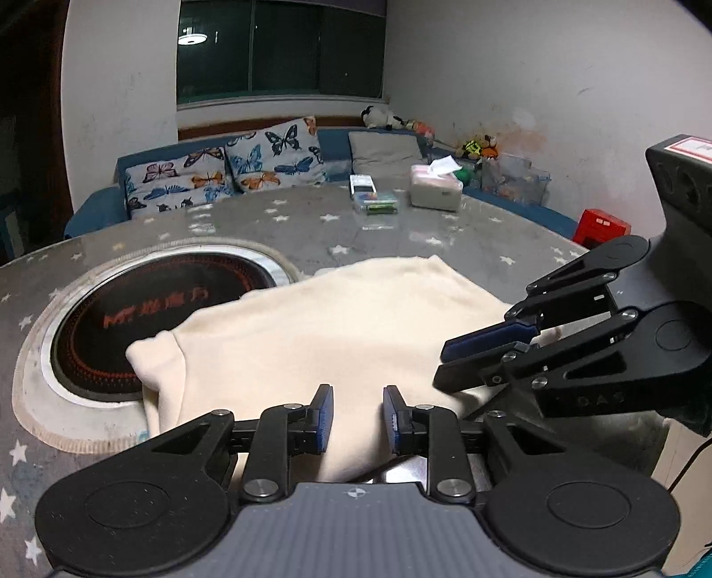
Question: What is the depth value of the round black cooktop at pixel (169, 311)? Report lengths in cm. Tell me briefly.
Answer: The round black cooktop at pixel (169, 311) sits 26.7 cm from the camera.

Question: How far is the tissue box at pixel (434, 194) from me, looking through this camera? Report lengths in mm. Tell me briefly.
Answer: The distance from the camera to the tissue box at pixel (434, 194) is 522 mm.

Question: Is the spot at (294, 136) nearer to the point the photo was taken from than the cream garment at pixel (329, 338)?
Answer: No.

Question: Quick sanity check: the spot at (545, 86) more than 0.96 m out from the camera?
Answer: Yes.

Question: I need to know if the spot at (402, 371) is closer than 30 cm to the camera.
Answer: Yes.

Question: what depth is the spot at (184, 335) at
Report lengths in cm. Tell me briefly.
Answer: From where the picture was taken, the spot at (184, 335) is about 20.0 cm away.

